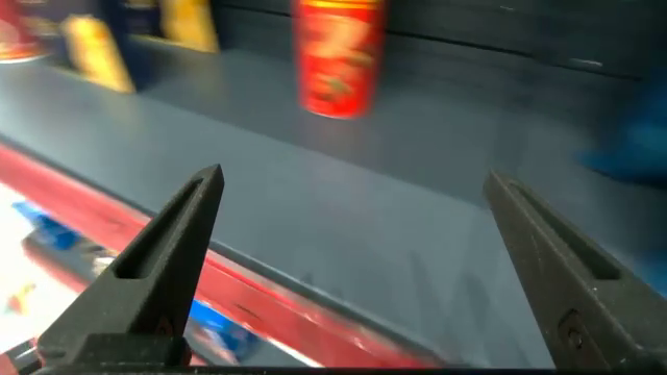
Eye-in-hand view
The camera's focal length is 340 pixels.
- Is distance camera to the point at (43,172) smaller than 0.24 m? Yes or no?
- no
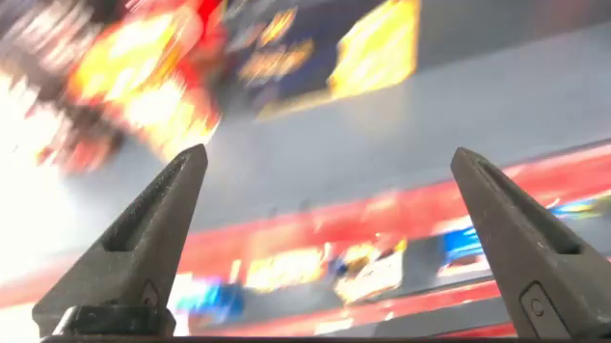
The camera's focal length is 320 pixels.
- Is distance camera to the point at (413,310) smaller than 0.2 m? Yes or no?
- no
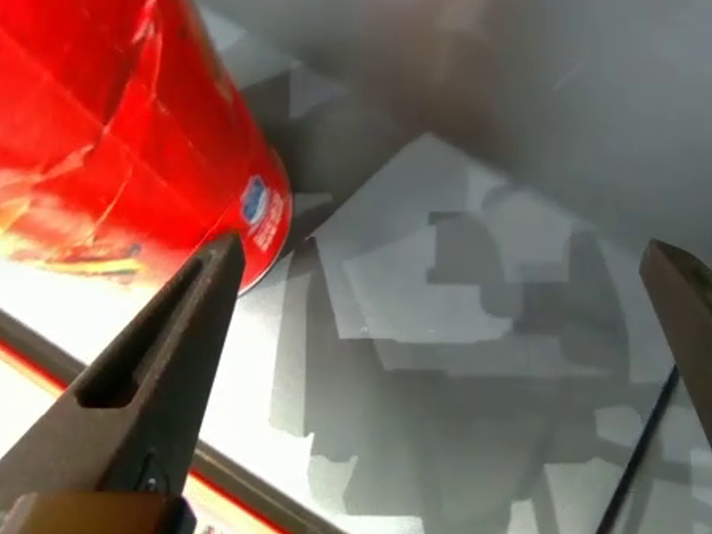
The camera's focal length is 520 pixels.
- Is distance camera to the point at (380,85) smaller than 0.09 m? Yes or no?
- no
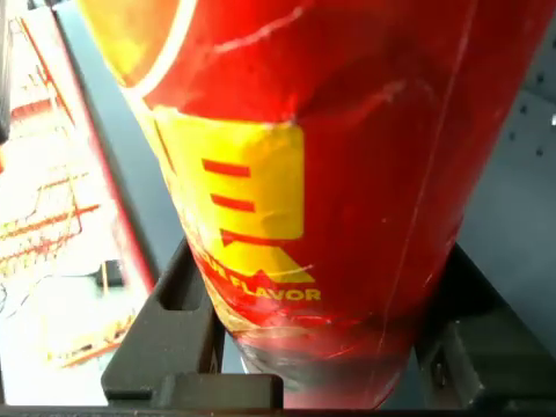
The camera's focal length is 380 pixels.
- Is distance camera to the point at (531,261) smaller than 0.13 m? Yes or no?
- no
